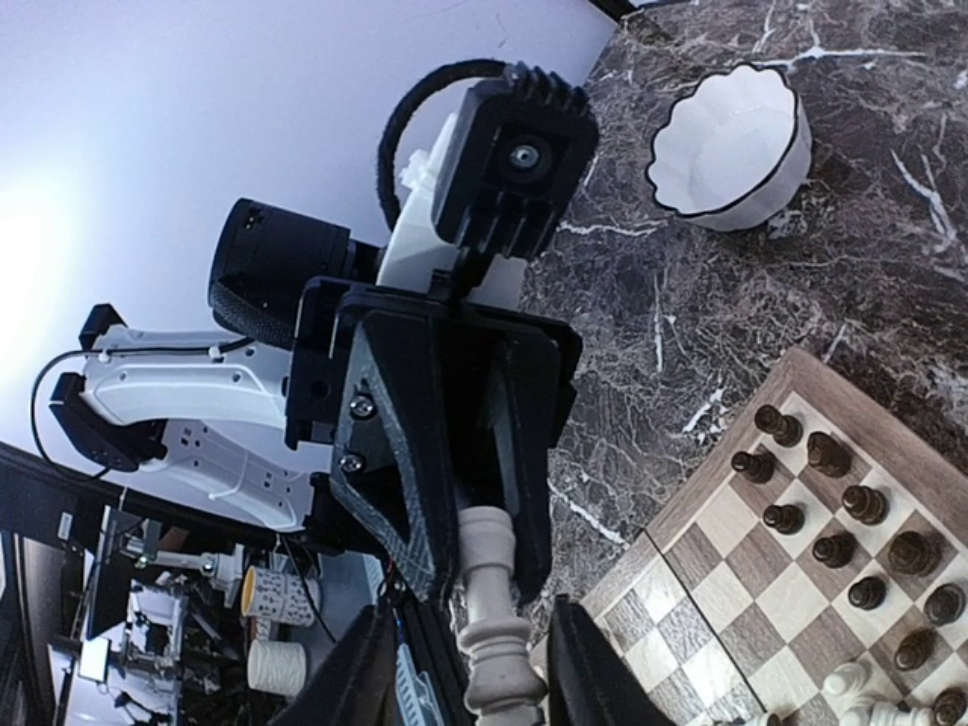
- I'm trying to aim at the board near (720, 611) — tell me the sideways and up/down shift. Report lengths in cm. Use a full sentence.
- To line the gripper up with the board, it should move 13.3 cm to the right and 13.2 cm down.
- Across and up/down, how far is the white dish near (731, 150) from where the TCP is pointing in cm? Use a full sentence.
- Aligning the claw with the white dish in the gripper's frame takes 20.4 cm to the right and 8.9 cm up.
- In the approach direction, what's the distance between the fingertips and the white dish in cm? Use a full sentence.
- The forward offset of the white dish from the gripper's fingertips along the tool axis is 32.7 cm.
